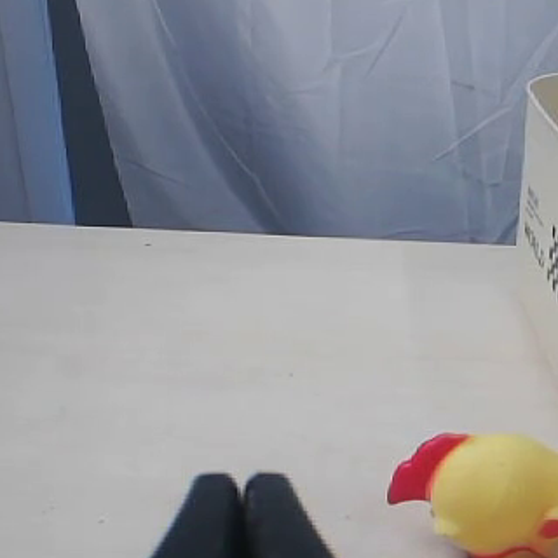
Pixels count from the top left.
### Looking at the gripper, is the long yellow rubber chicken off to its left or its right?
Right, as far as I can tell.

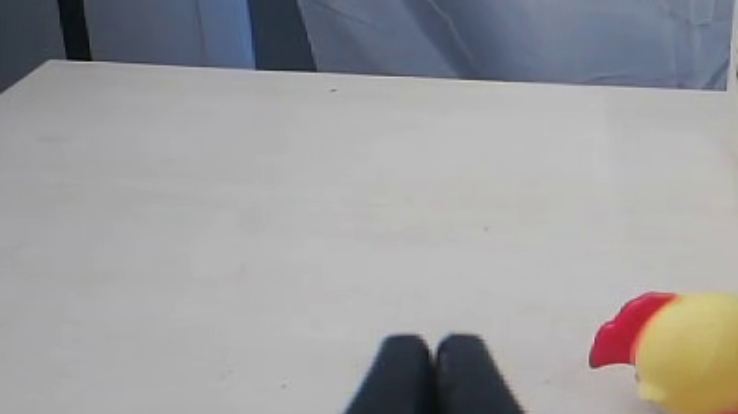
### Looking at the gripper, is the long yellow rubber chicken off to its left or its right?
Right, as far as I can tell.

